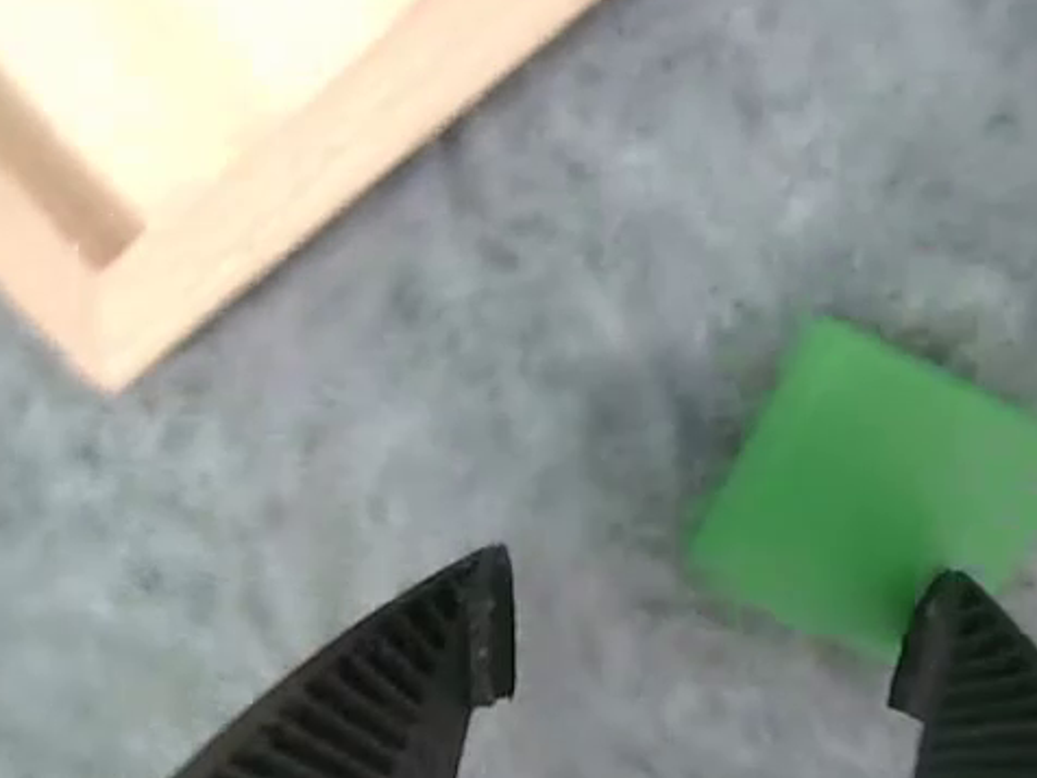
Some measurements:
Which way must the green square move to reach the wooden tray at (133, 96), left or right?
left
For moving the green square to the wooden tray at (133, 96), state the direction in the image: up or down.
up
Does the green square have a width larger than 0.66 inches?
yes
